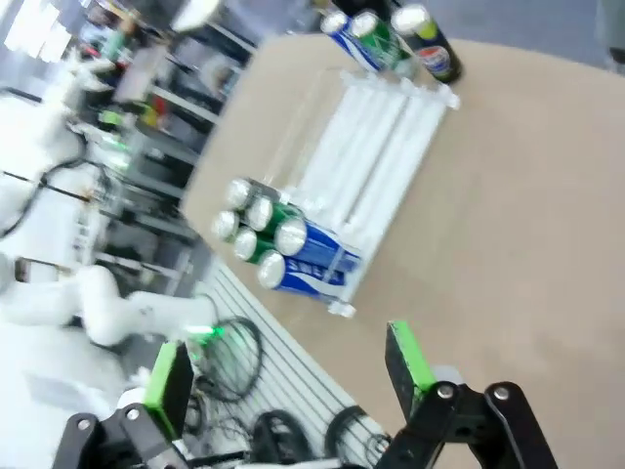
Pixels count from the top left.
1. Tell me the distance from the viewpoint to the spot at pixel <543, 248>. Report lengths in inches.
14.4 in
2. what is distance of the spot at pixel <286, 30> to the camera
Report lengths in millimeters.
2451 mm
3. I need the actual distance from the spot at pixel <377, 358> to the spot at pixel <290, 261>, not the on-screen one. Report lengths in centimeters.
18.9 cm
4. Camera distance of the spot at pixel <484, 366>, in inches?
15.0 in
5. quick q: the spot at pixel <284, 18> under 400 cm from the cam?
yes
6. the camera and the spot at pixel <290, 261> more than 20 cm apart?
yes
